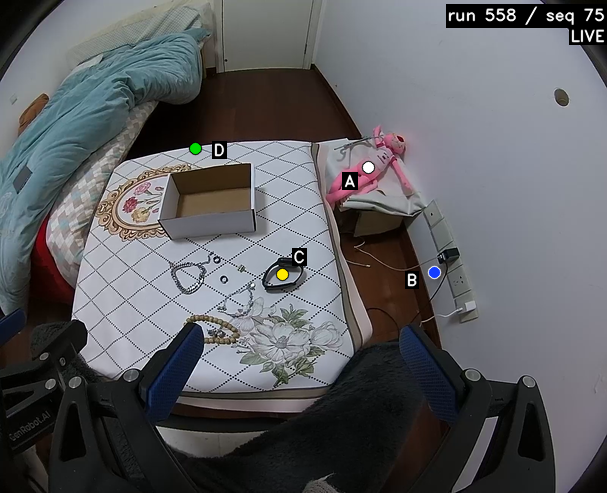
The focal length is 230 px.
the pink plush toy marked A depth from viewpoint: 867 millimeters
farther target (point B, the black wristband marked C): point B
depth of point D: 533 millimeters
